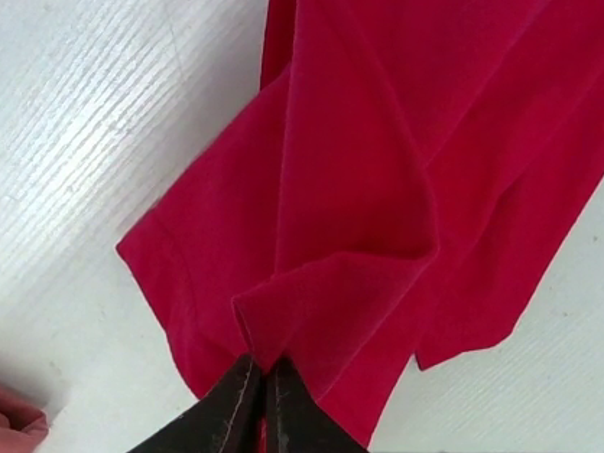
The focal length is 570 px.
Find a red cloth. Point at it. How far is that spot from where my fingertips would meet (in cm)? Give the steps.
Where the fingertips would meet: pixel (266, 367), depth ≈ 14.9 cm
Red cloth: pixel (377, 215), depth ≈ 16.7 cm
Forward = object depth - fingertip depth = 16.7 - 14.9 = 1.8 cm
Right of the fingertips ≈ 3.2 cm
Down from the fingertips ≈ -4.3 cm
Straight-line distance = √(forward² + right² + down²) = √(1.8² + 3.2² + (-4.3)²) = 5.7 cm
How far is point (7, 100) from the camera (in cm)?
21.0
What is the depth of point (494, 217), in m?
0.24
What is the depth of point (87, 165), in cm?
22.2
